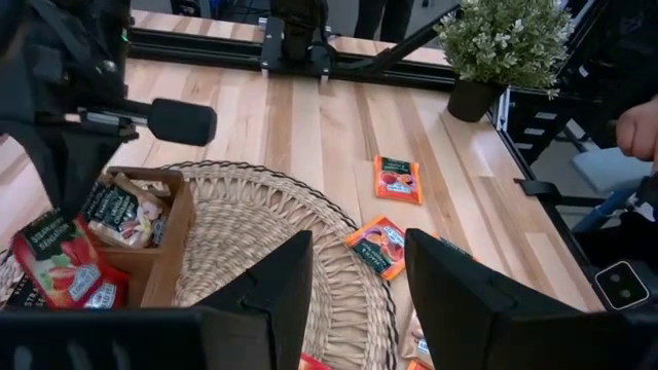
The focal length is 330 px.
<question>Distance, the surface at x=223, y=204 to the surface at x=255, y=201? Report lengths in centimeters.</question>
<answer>3.6</answer>
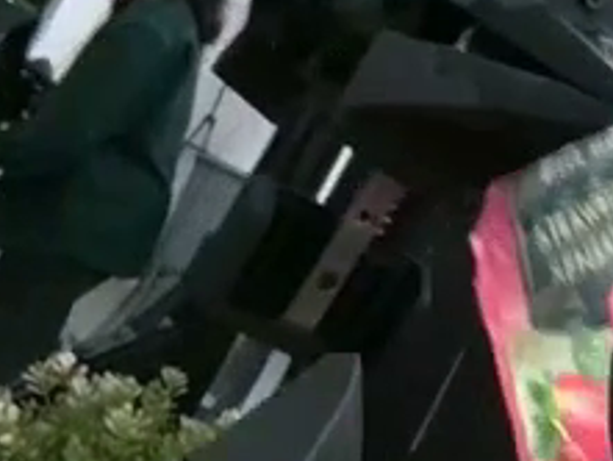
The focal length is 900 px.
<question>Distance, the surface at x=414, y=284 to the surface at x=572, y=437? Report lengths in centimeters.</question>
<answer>12.4</answer>
